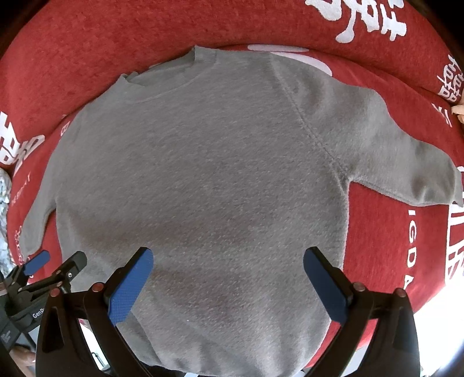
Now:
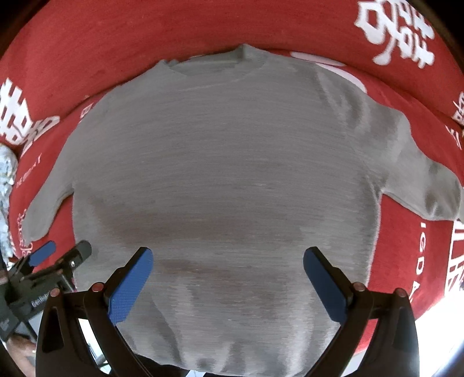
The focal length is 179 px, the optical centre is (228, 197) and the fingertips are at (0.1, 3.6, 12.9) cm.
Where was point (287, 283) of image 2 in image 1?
[241, 285]
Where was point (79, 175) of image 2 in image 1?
[60, 190]
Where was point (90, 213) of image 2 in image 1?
[69, 225]
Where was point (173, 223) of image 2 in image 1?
[132, 229]
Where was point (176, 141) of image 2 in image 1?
[140, 150]
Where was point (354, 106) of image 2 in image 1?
[313, 90]
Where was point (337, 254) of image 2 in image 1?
[296, 254]
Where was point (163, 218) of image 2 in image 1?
[124, 225]
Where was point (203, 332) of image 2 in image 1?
[169, 332]
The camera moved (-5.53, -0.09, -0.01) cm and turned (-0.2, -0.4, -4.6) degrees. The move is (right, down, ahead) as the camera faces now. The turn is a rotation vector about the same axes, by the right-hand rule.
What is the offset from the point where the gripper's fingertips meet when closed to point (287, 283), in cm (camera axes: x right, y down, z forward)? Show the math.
Match in image 1: (241, 285)
Lens distortion: too large to triangulate
Depth ≈ 16.7 cm
Right of the camera ≈ 6.3 cm
Down from the camera ≈ 9.2 cm
From the fingertips = (right, down, depth) - fingertips = (6.3, 9.2, 16.7) - (0.1, 3.6, 12.9) = (6.2, 5.6, 3.8) cm
Would the fingertips close on that exact spot? no
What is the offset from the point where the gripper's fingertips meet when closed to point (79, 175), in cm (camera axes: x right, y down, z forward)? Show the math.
Match in image 1: (60, 190)
Lens distortion: too large to triangulate
Depth ≈ 20.5 cm
Right of the camera ≈ -23.3 cm
Down from the camera ≈ -3.4 cm
From the fingertips = (right, down, depth) - fingertips = (-23.3, -3.4, 20.5) - (0.1, 3.6, 12.9) = (-23.4, -7.0, 7.6) cm
Would the fingertips close on that exact spot? no
